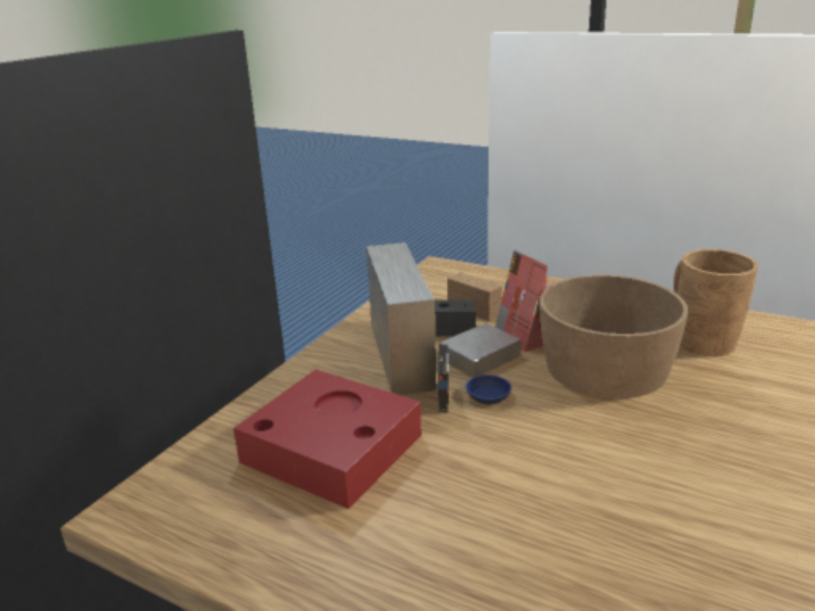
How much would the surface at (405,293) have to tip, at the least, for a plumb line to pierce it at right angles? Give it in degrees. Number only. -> 1
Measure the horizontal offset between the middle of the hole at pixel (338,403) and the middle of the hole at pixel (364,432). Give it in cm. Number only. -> 6.0
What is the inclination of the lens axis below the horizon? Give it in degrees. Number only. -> 26
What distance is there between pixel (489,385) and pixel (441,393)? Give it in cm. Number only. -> 8.0
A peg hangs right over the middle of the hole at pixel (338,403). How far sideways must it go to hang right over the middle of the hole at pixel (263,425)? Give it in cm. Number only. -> 8.0
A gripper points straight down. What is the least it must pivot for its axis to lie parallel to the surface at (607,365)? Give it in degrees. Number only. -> 8
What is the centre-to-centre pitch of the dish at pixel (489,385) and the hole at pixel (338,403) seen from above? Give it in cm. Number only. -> 17.8
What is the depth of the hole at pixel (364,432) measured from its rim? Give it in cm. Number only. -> 0.8
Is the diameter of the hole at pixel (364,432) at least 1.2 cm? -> Yes
